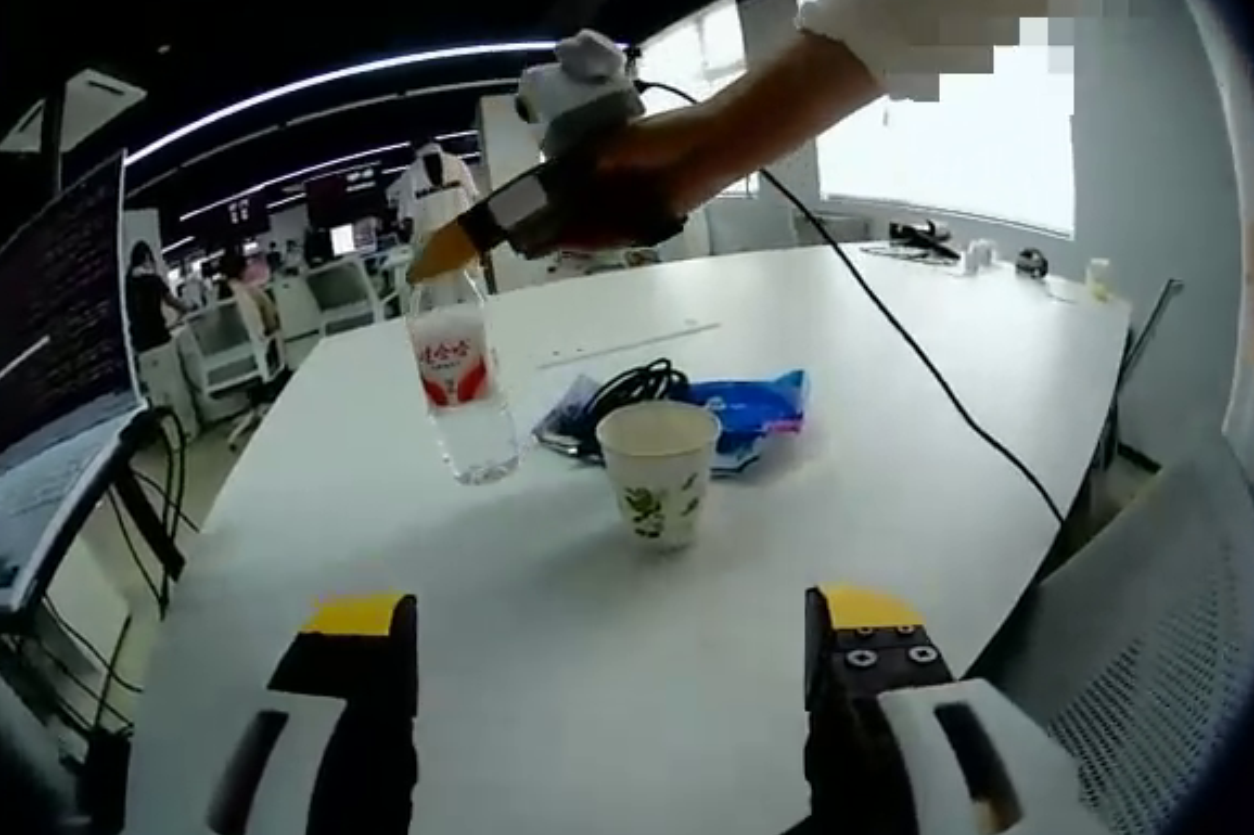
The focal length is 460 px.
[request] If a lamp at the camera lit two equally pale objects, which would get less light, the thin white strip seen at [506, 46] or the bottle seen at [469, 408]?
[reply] The thin white strip
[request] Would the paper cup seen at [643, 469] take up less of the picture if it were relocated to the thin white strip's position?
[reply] Yes
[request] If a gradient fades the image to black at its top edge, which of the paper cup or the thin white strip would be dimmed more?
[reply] The thin white strip
